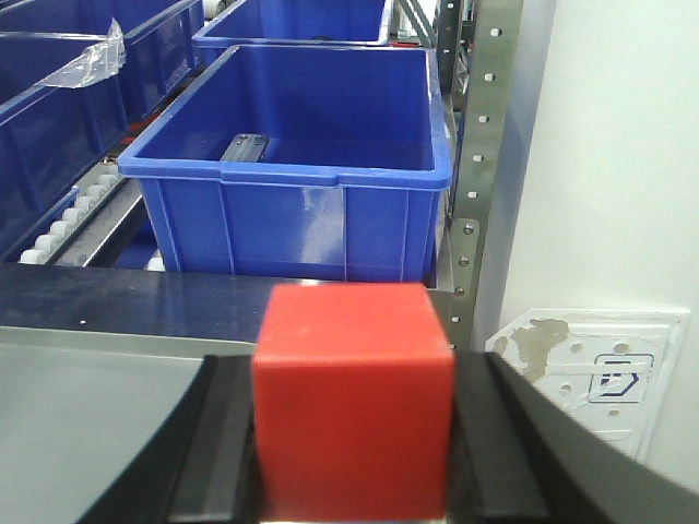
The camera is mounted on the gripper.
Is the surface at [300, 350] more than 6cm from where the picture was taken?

Yes

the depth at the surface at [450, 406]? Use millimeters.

90mm

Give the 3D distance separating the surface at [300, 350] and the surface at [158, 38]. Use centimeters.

118.7cm

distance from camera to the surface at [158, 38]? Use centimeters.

112.0cm

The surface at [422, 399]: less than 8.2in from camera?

Yes

